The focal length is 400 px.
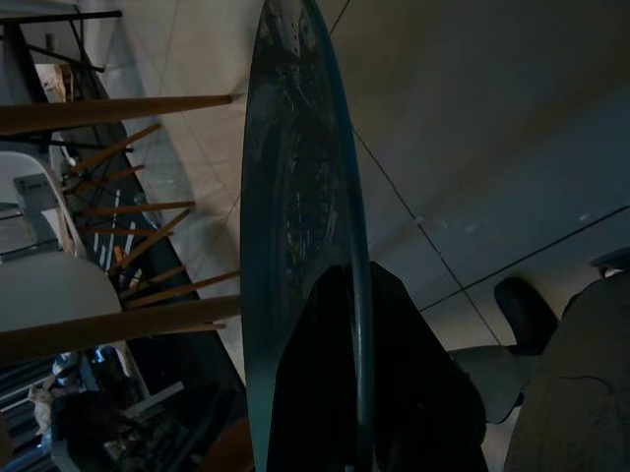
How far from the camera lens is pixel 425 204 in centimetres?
74.3

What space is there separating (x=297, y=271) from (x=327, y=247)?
3.8 cm

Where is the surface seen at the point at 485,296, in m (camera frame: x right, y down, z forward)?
(0.299, 0.120, 0.694)

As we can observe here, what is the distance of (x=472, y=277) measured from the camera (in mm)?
704

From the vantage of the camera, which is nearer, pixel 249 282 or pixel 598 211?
pixel 249 282

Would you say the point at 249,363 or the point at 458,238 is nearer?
the point at 249,363

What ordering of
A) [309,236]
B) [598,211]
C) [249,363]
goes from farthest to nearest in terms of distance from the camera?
[598,211]
[249,363]
[309,236]

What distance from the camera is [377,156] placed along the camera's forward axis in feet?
2.63

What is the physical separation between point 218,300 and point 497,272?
52.8cm

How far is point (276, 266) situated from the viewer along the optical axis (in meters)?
0.20

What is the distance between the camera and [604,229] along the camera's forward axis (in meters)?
0.55

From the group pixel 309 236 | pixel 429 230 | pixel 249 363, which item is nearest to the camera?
pixel 309 236

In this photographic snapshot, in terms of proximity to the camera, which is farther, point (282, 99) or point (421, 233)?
point (421, 233)

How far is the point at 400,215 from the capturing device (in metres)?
0.79

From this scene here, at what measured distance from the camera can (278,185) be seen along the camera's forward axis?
0.616ft

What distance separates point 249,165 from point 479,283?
59.0cm

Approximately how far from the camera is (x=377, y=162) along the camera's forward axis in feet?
2.64

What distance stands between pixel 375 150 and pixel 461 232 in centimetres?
23.7

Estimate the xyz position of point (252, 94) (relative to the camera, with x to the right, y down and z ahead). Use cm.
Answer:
(-3.3, -6.9, 20.5)

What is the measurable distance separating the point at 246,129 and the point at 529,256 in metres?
0.56

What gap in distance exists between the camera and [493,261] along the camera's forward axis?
0.67 m

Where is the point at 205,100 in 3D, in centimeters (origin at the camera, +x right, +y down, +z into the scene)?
(-30.5, -35.2, 109.0)
